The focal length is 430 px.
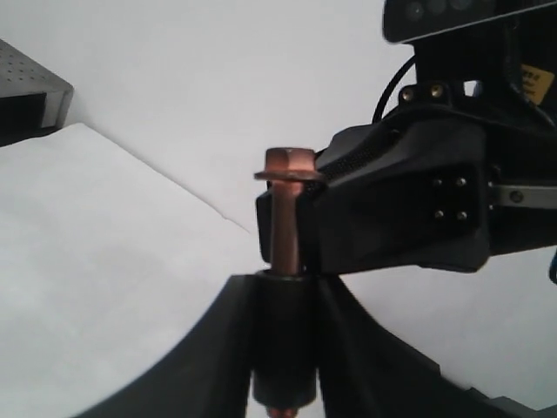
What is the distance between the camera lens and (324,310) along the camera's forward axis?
0.097 meters

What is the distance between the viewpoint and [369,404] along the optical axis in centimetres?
6.1

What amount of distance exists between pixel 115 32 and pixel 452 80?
68.9 centimetres

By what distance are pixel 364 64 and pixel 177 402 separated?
24.54 inches

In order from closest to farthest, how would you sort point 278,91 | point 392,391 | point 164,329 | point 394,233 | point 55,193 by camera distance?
1. point 392,391
2. point 394,233
3. point 164,329
4. point 55,193
5. point 278,91

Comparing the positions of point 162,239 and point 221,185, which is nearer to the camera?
point 162,239

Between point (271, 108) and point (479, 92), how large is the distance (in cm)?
53.5

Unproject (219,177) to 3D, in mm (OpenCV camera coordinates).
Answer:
(-106, -23, 763)

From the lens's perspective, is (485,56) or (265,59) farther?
(265,59)

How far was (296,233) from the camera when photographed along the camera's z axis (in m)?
0.113

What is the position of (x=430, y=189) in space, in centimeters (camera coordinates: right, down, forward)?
(5.3, 0.0, 15.2)

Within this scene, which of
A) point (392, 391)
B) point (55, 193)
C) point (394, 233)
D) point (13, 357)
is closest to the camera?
point (392, 391)

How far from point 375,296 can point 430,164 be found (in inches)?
25.18

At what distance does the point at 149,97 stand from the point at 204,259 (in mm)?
307

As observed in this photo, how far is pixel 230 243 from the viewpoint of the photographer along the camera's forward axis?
0.721m

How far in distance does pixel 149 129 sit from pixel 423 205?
69.3cm

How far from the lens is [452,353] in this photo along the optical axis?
2.433 feet

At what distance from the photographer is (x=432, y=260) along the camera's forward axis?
0.145 meters

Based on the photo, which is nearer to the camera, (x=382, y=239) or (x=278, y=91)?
(x=382, y=239)

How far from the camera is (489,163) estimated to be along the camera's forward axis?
0.521 feet

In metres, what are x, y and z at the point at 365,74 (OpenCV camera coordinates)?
(0.126, -0.171, 0.635)

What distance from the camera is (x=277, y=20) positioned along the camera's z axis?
647mm

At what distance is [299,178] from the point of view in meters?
0.113
